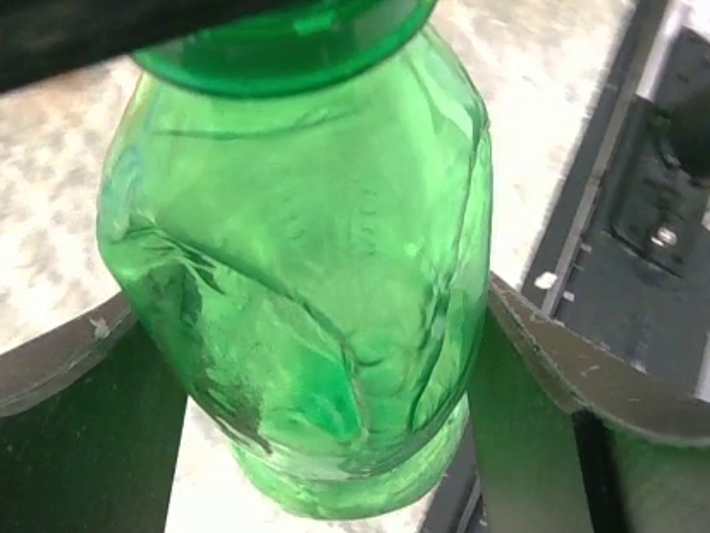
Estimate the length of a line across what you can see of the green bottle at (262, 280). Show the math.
Real size: about 5.3 cm
Edges: (140, 315), (489, 216)
Size in the image = sqrt((489 - 140)^2 + (315 - 216)^2) = 363 px
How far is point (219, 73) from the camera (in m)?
0.078
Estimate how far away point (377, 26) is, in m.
0.080
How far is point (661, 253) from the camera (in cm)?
46.3
